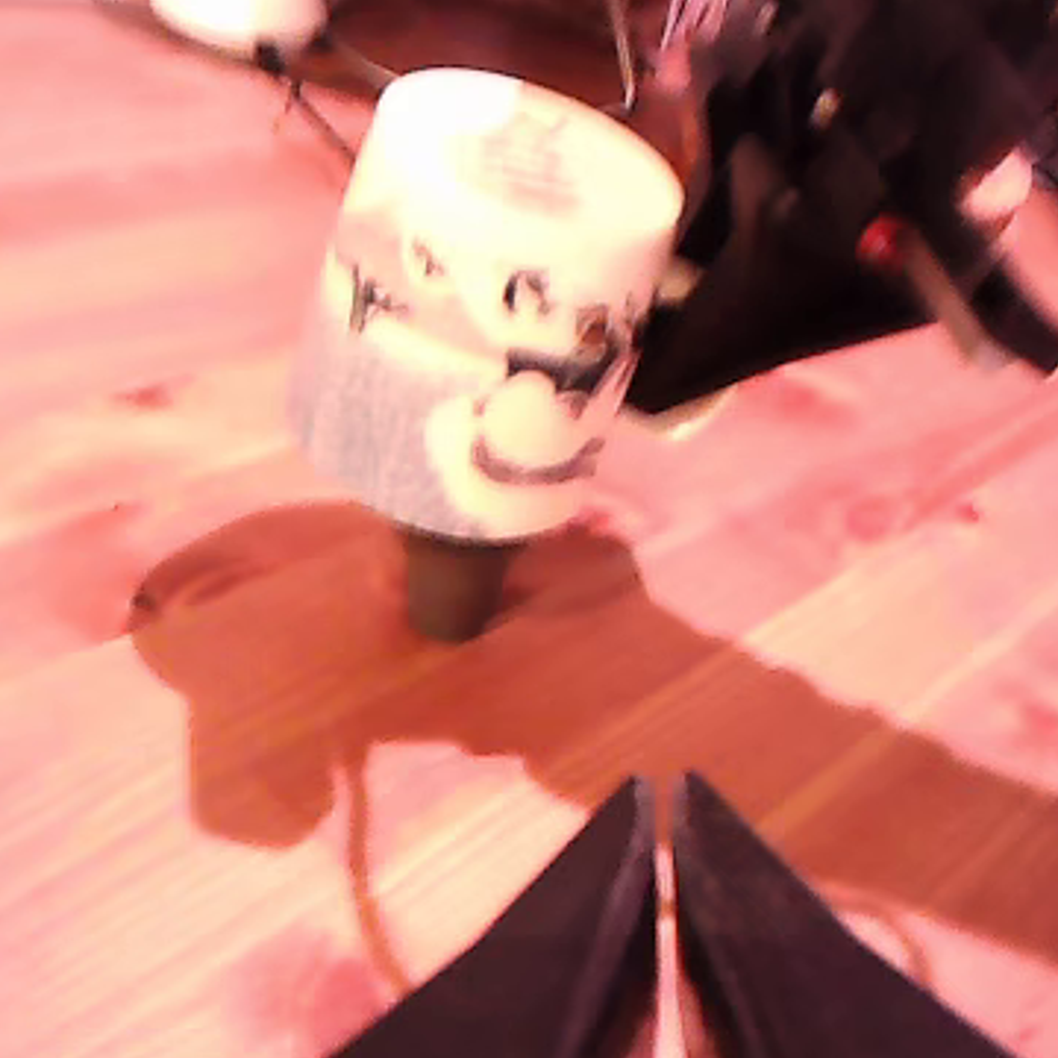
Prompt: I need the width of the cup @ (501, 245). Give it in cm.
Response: 7.4

